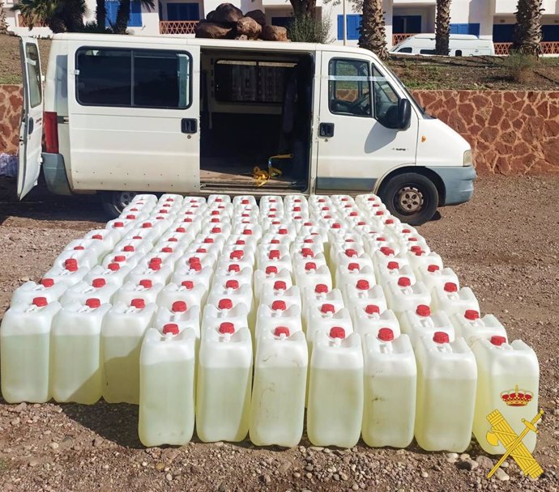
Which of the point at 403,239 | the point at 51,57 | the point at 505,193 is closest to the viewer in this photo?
the point at 403,239

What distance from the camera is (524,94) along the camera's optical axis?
40.5 ft

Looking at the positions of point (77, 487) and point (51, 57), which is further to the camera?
point (51, 57)

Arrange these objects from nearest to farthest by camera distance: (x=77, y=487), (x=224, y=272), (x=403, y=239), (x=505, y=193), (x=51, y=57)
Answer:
1. (x=77, y=487)
2. (x=224, y=272)
3. (x=403, y=239)
4. (x=51, y=57)
5. (x=505, y=193)

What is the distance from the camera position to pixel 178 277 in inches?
168

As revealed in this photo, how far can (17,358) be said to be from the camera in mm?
3752

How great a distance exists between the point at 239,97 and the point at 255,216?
456 cm

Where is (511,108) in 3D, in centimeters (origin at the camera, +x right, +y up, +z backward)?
(418, 249, -1242)

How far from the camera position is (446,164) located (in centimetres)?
846

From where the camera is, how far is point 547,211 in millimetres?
10016

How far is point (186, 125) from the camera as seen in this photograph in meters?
7.96

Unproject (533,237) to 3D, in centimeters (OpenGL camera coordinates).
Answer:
(312, 10, -847)

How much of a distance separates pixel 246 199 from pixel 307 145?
2.29 metres

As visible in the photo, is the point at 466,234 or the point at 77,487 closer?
the point at 77,487

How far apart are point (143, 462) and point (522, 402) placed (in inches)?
74.8

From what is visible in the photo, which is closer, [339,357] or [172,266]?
[339,357]

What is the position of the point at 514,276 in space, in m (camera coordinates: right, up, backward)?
(2.30, -0.30, -6.73)

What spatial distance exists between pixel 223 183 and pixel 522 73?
1203 centimetres

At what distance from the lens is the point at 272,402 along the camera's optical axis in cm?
344

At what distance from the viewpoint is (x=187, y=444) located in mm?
3527

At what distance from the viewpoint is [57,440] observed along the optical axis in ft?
11.8

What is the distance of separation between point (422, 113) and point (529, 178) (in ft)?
15.7

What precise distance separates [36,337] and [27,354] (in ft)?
0.37
